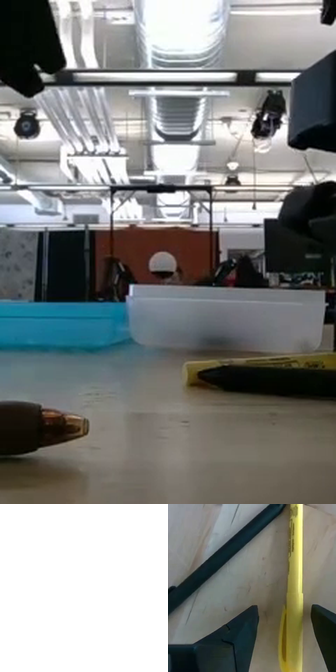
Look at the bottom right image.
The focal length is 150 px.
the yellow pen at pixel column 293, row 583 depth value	9.5 cm.
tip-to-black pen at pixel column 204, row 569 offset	Left by 5.3 cm, then up by 3.4 cm, then back by 0.5 cm.
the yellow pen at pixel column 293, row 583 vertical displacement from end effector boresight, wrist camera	Up by 2.5 cm.
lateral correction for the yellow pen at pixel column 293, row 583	Right by 0.2 cm.
